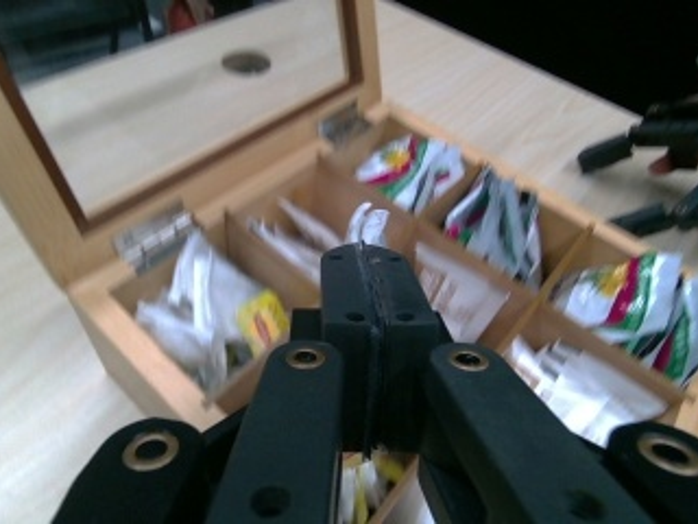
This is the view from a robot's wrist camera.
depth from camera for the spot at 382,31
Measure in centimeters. 54.9
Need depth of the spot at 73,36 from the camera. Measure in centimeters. 17.4
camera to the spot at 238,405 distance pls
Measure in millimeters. 185
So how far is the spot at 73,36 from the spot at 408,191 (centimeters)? 18.5
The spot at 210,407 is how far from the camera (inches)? 6.8
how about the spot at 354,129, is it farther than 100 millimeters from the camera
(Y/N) Y.
